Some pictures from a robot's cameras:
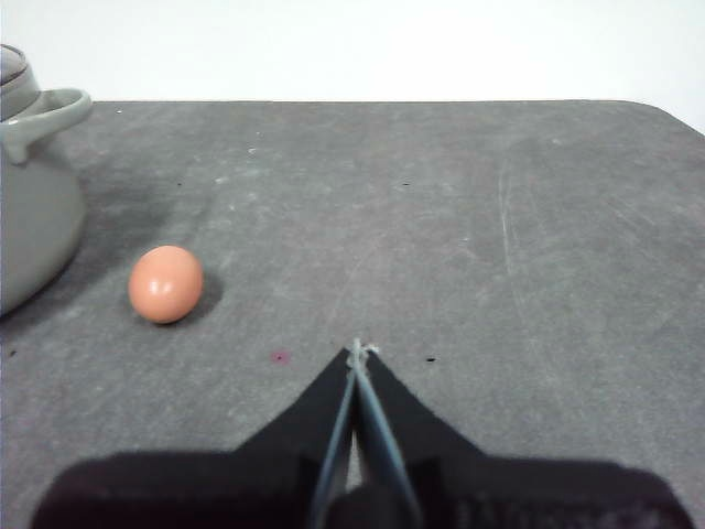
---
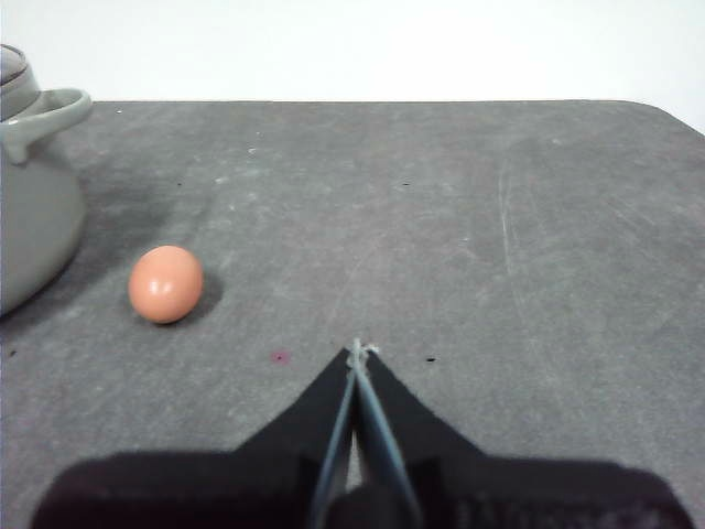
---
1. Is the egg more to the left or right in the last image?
Left.
